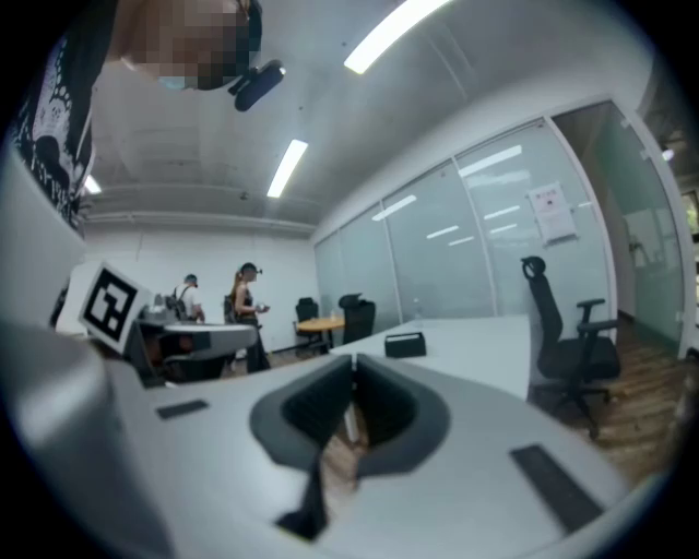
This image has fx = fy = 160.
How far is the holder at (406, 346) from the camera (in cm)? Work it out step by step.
Physical size: about 19.4 cm
Edge pixels: (384, 345), (425, 345)
Size in the image = 425 - 384 = 41 px
Distance from the camera = focal length * physical size / size in the image = 160 * 19.4 / 41 = 75.7 cm
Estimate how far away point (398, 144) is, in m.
1.950
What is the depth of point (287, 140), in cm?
201.7
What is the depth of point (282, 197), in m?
2.662
